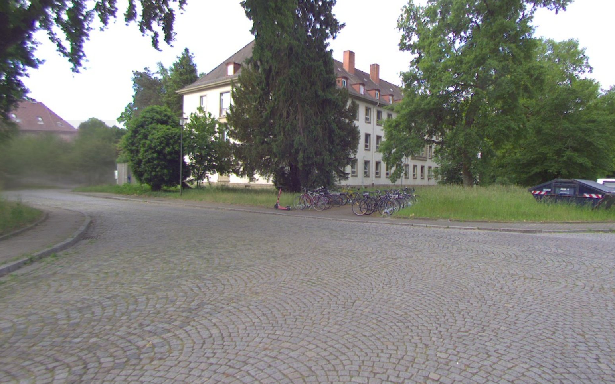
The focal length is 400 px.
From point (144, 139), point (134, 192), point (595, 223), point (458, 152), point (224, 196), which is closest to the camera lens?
point (595, 223)

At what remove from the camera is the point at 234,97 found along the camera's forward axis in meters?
29.4

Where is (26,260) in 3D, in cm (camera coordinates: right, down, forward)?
(-515, 120, 744)

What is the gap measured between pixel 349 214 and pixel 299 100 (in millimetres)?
10597

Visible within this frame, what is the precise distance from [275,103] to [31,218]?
52.7 ft

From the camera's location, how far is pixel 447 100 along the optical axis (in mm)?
33057

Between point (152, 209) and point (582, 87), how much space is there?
53.4m

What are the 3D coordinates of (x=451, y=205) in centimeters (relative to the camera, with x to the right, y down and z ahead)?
(610, 53, 1663)

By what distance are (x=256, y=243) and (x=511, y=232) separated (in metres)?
7.35

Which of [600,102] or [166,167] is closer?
[166,167]

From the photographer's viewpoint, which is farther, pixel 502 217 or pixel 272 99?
pixel 272 99

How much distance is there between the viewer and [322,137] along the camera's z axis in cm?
2581

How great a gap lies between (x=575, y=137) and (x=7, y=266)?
48.1 metres

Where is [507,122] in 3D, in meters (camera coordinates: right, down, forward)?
(16.43, -5.48, 31.87)

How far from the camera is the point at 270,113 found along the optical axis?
2591 centimetres

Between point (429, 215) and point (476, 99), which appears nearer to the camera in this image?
point (429, 215)

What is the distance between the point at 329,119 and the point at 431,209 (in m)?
11.8

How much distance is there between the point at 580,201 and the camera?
56.8 ft

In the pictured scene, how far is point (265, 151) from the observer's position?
83.6ft

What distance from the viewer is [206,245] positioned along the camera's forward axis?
350 inches

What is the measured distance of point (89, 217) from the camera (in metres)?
14.9

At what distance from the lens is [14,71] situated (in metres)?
16.9

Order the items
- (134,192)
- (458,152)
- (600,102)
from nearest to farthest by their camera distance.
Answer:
1. (134,192)
2. (458,152)
3. (600,102)
